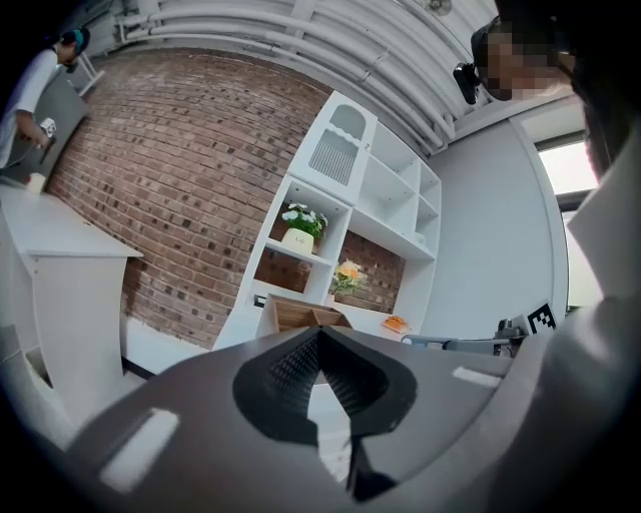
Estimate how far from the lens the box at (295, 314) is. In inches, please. 12.6
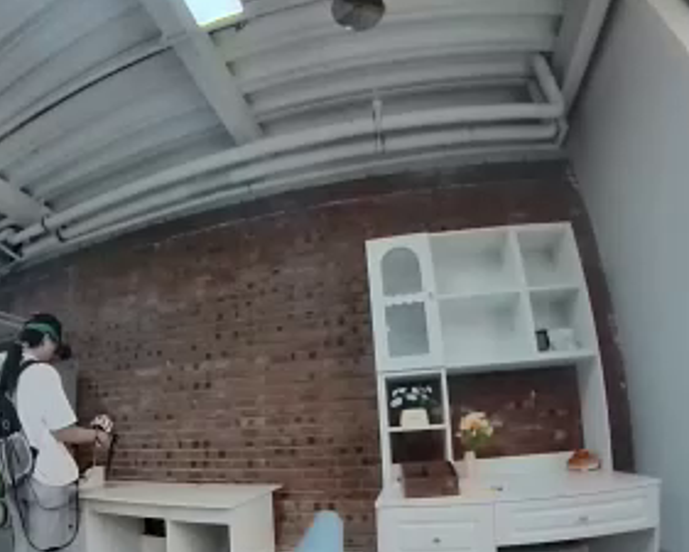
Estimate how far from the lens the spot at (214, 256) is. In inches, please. 94.2
